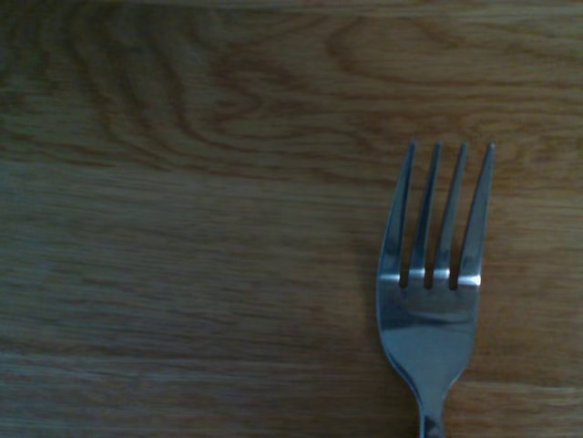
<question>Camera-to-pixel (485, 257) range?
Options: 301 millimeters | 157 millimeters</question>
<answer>157 millimeters</answer>
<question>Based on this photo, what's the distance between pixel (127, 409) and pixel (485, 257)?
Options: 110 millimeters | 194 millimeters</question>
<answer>110 millimeters</answer>
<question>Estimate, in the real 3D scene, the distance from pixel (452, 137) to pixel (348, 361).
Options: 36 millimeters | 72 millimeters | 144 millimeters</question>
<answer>72 millimeters</answer>
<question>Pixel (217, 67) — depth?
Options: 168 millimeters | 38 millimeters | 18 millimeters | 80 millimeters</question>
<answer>168 millimeters</answer>
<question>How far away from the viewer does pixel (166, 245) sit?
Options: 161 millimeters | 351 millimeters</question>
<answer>161 millimeters</answer>
